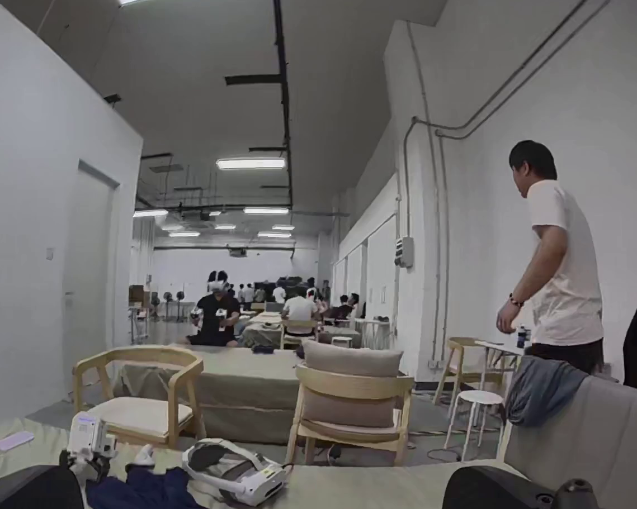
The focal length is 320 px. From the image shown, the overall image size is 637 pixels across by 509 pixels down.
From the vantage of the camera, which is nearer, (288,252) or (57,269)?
(57,269)

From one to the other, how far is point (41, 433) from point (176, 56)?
235.69 inches

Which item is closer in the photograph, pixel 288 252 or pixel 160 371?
pixel 160 371

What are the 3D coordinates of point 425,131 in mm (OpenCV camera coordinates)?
(1399, -1617, 3882)

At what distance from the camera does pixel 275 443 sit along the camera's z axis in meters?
1.79

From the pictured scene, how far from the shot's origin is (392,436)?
1.23 metres

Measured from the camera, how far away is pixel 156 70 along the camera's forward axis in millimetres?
4902

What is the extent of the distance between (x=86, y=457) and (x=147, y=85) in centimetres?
677.7

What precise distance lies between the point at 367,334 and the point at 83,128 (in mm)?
5243

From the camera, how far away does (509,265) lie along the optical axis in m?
2.90

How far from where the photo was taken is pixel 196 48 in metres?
4.58

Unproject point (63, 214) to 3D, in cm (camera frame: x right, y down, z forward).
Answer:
(-213.7, -46.4, 214.2)

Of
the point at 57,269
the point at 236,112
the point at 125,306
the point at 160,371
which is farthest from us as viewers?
the point at 236,112

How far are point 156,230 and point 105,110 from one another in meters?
5.78

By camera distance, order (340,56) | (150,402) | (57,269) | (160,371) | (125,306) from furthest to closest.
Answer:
(340,56) > (125,306) > (57,269) > (160,371) > (150,402)

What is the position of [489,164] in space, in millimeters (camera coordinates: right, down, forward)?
(1950, -1086, 3295)

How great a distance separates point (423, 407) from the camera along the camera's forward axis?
2.79 metres

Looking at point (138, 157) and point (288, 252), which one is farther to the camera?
point (288, 252)

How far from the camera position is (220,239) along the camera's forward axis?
788.0 cm

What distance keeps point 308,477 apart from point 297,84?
21.346 feet

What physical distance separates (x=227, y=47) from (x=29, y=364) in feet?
17.82

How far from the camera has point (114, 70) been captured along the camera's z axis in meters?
4.59

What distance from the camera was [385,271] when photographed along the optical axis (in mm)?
5123
